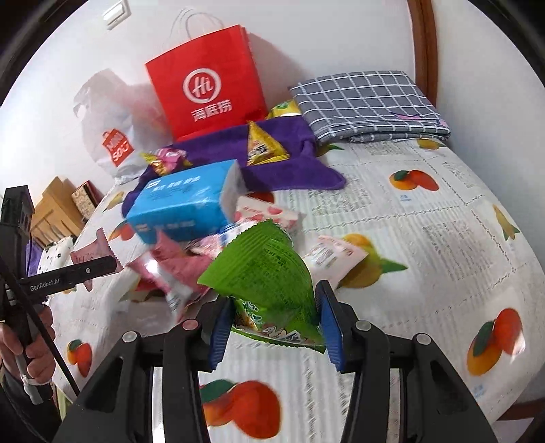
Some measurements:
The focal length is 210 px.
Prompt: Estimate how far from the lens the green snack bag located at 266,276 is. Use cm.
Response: Around 8.8 centimeters.

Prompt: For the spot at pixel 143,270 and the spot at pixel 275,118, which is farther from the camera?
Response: The spot at pixel 275,118.

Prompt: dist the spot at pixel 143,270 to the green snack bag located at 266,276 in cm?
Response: Around 14.3 centimeters.

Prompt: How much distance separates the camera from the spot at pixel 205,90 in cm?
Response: Around 35.8 centimeters.

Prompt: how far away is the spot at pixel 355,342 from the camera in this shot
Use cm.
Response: Around 6.8 centimeters.

